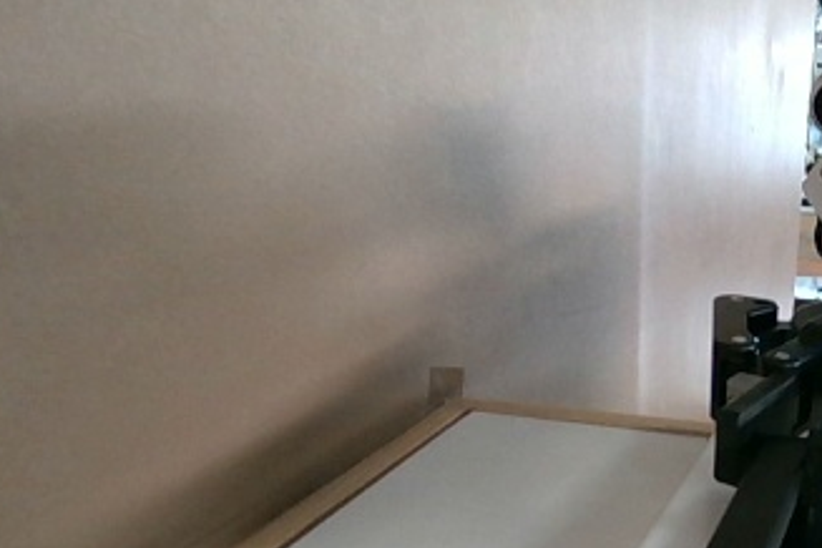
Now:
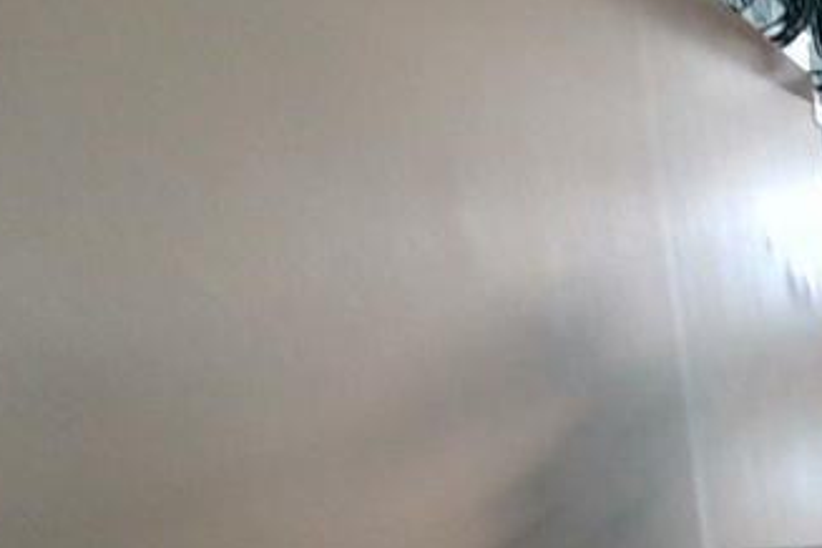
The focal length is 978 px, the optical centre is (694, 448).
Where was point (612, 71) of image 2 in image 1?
out of view
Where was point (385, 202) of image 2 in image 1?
out of view
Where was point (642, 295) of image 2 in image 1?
out of view
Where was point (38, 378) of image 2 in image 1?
out of view
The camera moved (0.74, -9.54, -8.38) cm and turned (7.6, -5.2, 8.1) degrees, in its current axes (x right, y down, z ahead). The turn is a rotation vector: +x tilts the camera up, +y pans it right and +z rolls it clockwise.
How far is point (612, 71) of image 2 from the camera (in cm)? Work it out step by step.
Match in image 1: out of view, so can't triangulate
Depth by eye ≈ 61.4 cm
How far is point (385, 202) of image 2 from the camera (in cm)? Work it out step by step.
Match in image 1: out of view, so can't triangulate
Depth by eye ≈ 37.5 cm
